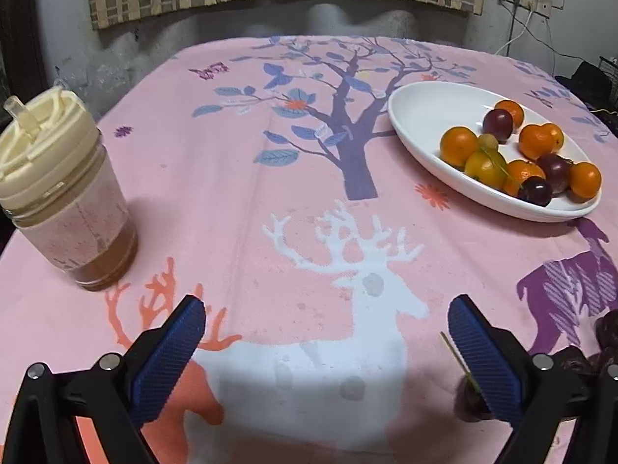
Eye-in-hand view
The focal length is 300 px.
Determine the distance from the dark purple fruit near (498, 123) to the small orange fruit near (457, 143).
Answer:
10.4 centimetres
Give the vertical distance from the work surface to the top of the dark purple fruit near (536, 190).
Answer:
4.6 centimetres
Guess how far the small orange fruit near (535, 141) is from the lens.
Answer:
26.7 centimetres
